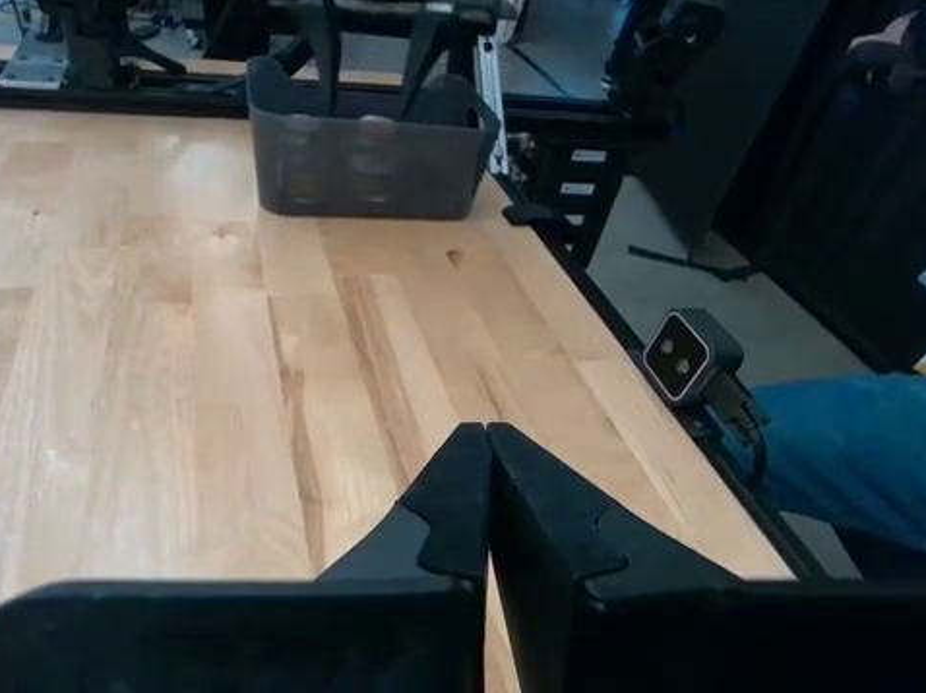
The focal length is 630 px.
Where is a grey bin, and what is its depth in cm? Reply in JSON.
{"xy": [351, 163], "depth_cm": 48.6}
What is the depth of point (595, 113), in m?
0.735
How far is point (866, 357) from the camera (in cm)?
188.0
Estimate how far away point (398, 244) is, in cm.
48.6
